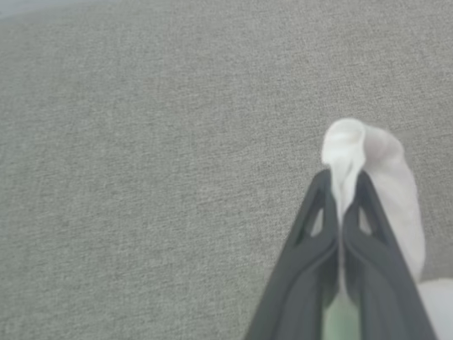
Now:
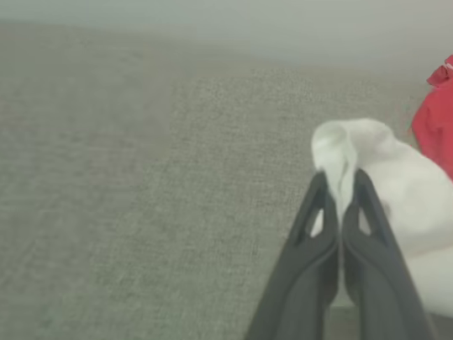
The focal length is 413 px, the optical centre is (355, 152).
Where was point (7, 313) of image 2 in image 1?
[38, 229]
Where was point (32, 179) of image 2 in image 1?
[17, 145]
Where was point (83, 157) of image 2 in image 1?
[47, 118]
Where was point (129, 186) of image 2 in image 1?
[88, 127]
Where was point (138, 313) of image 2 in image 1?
[123, 202]
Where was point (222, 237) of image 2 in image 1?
[166, 139]
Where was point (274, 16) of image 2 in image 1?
out of view
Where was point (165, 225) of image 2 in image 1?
[124, 144]
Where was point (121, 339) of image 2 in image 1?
[118, 219]
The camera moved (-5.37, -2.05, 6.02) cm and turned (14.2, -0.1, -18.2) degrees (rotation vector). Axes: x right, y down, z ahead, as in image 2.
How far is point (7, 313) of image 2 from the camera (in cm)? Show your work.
Same point in image 1: (38, 229)
Lens distortion: too large to triangulate
Depth by eye ≈ 14.2 cm
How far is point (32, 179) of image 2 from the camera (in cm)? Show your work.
Same point in image 1: (17, 145)
Lens distortion: too large to triangulate
Depth by eye ≈ 18.6 cm
